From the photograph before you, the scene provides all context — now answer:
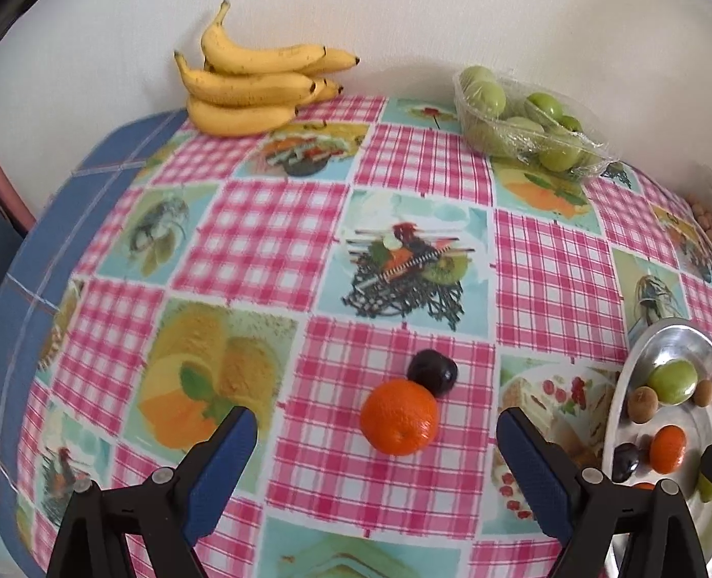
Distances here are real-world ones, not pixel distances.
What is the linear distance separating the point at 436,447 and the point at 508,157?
0.28 meters

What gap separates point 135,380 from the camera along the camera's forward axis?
0.609ft

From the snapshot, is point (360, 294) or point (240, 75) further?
point (240, 75)

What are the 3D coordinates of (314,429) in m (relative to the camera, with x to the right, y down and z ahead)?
(-0.025, 0.080, 0.168)

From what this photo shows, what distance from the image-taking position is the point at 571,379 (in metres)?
0.17

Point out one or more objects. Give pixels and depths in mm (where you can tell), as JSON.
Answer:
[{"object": "loose orange", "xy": [400, 417], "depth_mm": 138}, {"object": "checked tablecloth", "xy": [269, 238], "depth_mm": 241}, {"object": "steel bowl", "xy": [694, 341]}, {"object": "dark plum", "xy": [433, 372], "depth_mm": 158}]

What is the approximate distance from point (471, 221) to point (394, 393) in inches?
6.39

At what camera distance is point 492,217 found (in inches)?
9.55

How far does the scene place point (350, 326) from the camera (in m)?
0.20

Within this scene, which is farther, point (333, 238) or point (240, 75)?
point (240, 75)

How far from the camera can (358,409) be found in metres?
0.17

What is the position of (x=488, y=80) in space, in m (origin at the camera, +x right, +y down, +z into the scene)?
(0.131, -0.222, 0.254)

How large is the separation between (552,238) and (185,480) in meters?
0.29

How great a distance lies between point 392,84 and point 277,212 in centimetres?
25.8

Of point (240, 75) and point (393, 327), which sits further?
point (240, 75)

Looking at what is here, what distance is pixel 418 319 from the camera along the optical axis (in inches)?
7.88

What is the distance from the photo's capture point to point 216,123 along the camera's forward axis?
0.32m

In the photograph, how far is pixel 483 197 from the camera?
253 millimetres
